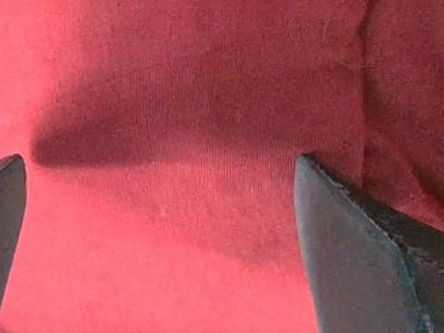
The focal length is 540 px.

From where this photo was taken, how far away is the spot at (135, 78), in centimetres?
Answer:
approx. 13.1 cm
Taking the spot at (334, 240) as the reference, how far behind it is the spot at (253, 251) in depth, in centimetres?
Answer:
approx. 4.4 cm
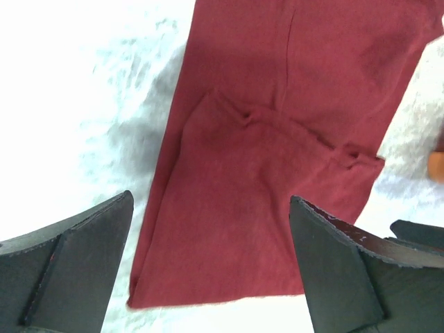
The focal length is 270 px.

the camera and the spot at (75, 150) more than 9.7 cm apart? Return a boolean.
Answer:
true
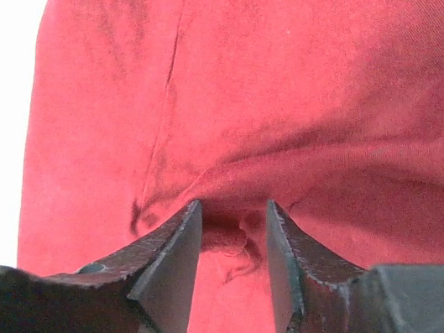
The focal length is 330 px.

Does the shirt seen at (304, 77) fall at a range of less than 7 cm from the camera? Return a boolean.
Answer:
false
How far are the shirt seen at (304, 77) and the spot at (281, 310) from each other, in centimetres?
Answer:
approx. 11.0 cm
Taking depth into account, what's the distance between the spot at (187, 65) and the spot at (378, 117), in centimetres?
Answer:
approx. 9.8 cm
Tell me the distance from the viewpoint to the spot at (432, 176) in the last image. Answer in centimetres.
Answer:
approx. 15.2 cm
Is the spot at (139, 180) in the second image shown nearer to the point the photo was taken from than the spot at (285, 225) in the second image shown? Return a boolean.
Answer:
true
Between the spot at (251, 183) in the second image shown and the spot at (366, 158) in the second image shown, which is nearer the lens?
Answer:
the spot at (251, 183) in the second image shown
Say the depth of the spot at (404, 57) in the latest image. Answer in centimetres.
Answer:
approx. 14.3 cm
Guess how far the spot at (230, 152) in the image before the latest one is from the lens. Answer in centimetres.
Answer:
approx. 22.6 cm
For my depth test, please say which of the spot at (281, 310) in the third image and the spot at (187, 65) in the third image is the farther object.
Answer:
the spot at (187, 65) in the third image
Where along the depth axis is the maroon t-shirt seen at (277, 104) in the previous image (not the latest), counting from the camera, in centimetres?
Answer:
approx. 22.4 cm
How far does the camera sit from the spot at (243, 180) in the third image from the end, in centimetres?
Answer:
approx. 14.4 cm
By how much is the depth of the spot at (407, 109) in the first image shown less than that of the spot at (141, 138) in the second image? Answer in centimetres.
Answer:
6.4 cm
